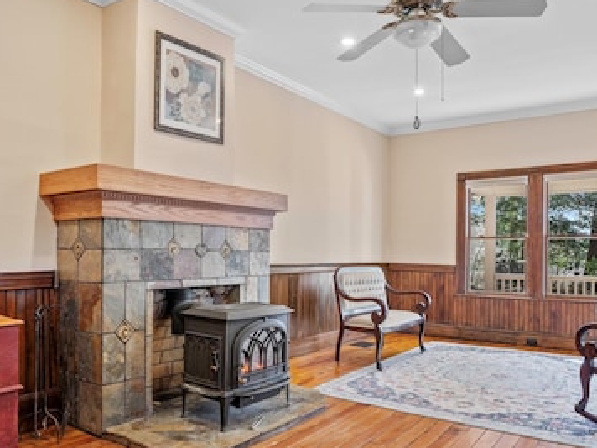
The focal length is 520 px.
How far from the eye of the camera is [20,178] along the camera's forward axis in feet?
10.8

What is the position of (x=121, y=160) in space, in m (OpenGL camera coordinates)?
(-1.22, 0.43, -3.59)

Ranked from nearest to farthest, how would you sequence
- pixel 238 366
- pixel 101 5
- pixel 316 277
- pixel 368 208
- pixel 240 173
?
pixel 238 366, pixel 101 5, pixel 240 173, pixel 316 277, pixel 368 208

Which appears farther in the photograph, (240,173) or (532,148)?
(532,148)

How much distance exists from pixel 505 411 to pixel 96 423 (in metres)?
2.82

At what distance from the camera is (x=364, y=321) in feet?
17.7

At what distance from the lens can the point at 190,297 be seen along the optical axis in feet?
12.7

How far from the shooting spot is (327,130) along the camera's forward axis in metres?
6.39

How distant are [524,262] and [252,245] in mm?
4184

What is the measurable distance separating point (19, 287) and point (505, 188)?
5.94 meters

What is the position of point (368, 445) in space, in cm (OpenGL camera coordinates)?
(42, -134, -306)

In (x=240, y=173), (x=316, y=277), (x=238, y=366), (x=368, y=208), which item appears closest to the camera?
(x=238, y=366)

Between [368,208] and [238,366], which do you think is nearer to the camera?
[238,366]

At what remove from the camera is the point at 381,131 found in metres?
7.58

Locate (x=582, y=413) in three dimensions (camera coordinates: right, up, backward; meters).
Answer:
(1.99, -1.33, -3.57)

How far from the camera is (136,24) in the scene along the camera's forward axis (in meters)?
3.60

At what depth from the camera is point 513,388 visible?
14.2 feet

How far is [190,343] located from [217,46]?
7.67 feet

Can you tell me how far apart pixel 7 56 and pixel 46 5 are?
0.47m

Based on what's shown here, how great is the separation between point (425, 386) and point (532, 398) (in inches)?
32.7

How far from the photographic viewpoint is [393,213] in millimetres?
7677

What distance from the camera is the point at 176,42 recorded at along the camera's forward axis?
12.6 feet

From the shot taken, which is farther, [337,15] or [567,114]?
[567,114]
